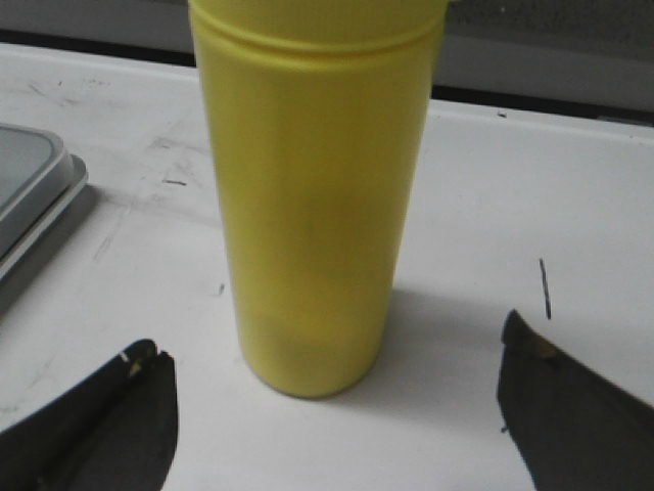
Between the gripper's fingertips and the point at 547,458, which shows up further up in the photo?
the gripper's fingertips
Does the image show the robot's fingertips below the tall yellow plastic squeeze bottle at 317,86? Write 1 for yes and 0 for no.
1
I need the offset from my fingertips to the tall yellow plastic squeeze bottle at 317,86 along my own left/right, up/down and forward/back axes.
left by 0.5 cm, then up by 6.2 cm, then forward by 1.9 cm
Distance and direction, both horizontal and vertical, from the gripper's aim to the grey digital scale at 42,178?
left by 13.7 cm, then up by 1.1 cm
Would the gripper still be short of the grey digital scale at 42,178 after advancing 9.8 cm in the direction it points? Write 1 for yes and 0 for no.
1
